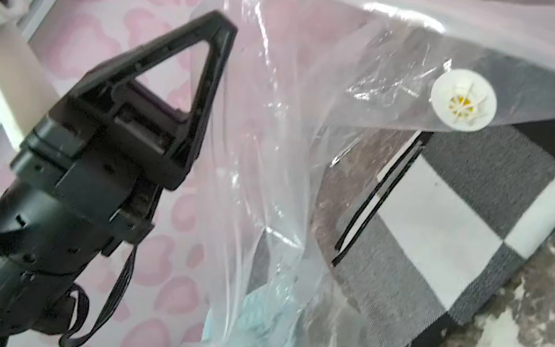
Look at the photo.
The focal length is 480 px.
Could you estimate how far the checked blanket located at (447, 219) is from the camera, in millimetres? 436 mm.
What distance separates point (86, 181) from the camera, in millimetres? 250 mm.
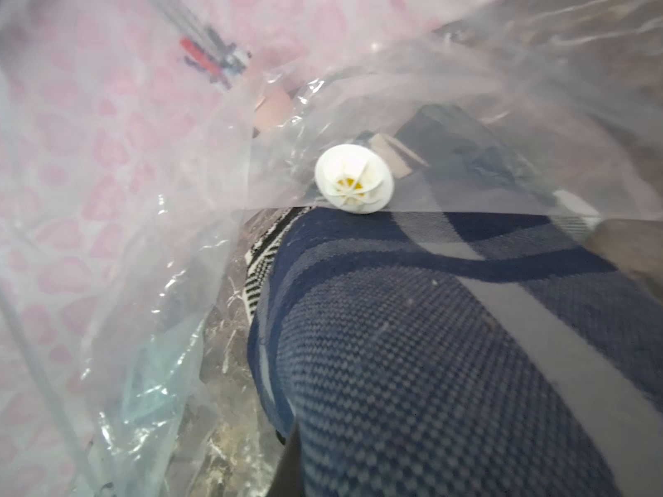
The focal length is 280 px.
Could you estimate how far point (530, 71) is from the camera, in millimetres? 285 mm.
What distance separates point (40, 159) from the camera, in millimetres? 469 mm.
